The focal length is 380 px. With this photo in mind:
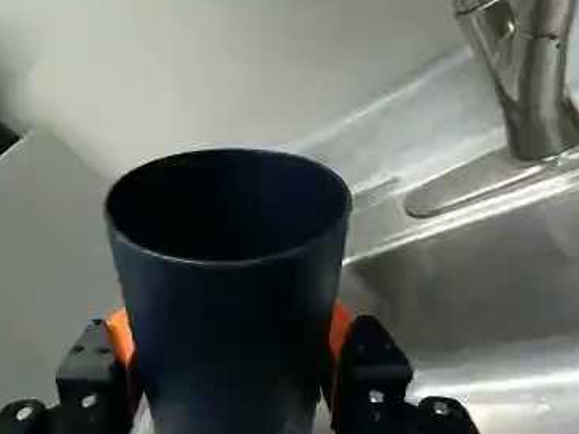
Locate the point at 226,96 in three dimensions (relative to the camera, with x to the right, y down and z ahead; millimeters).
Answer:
(-84, -158, 500)

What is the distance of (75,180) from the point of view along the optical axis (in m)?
0.488

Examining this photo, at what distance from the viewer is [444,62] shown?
438 millimetres

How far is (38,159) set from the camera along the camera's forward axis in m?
0.452

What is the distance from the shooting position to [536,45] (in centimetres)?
27.2

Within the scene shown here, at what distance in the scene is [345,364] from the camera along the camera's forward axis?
0.132 meters

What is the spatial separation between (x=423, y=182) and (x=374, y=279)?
122 mm

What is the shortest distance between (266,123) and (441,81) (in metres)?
0.207

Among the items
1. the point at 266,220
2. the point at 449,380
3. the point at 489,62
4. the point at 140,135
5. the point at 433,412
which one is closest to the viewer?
the point at 433,412

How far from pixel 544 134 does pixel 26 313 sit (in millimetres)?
524

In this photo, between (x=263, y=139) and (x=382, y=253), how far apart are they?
22.6 centimetres

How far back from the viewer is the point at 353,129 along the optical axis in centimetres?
48.4

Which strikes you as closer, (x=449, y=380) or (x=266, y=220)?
(x=266, y=220)

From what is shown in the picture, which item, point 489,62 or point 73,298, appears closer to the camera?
point 489,62

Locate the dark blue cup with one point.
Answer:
(228, 379)

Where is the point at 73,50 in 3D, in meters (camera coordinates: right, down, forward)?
(-0.289, -0.225, 0.480)

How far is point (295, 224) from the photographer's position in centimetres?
15.6

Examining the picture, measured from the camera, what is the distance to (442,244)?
0.405 m
